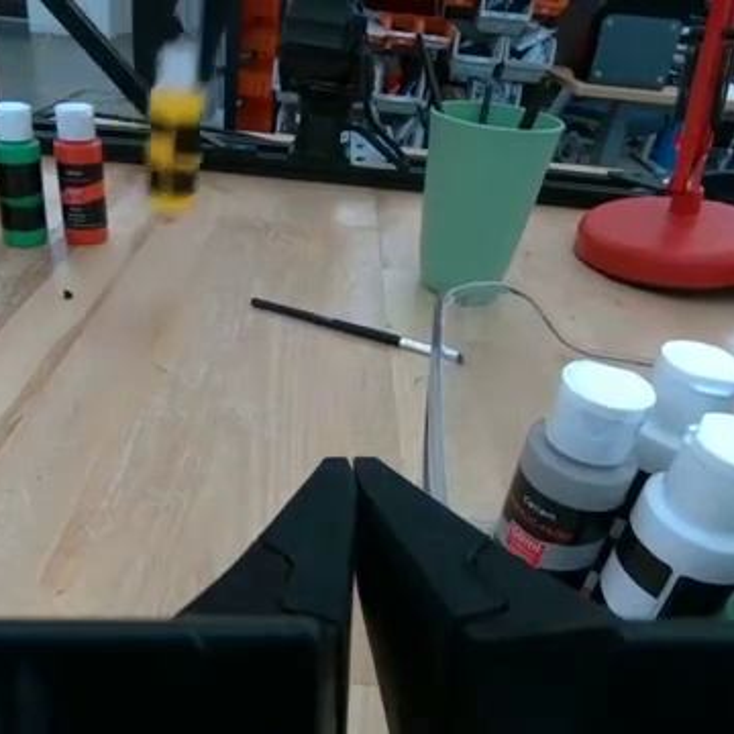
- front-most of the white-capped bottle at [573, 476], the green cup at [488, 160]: The white-capped bottle
